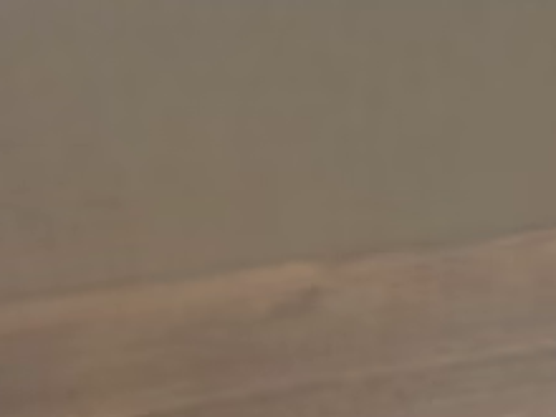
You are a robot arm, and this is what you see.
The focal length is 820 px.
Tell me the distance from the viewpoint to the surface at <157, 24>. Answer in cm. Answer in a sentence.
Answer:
In this image, the depth of the surface at <157, 24> is roughly 60.9 cm.
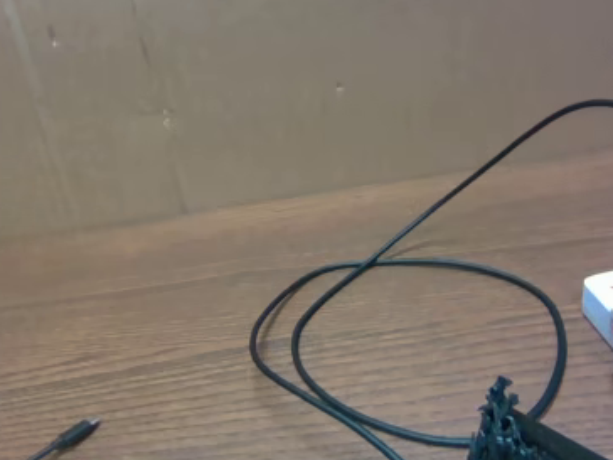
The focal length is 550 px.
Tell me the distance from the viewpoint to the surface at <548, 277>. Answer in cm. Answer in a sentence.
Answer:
In this image, the depth of the surface at <548, 277> is roughly 43.8 cm.
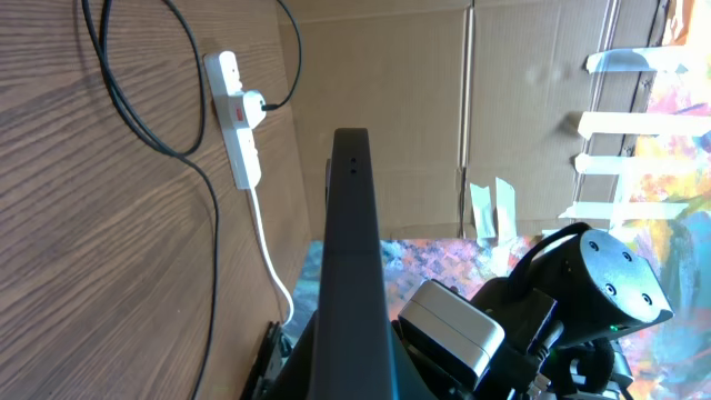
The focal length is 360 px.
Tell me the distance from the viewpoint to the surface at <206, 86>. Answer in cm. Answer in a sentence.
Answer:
In this image, the depth of the surface at <206, 86> is roughly 49.7 cm.
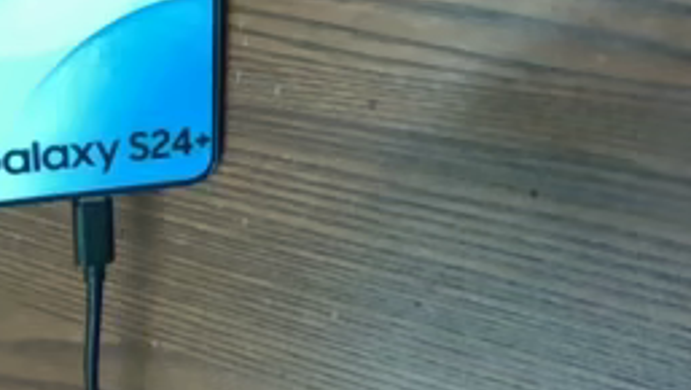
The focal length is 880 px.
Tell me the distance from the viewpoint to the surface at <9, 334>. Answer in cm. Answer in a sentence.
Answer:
In this image, the depth of the surface at <9, 334> is roughly 31.9 cm.
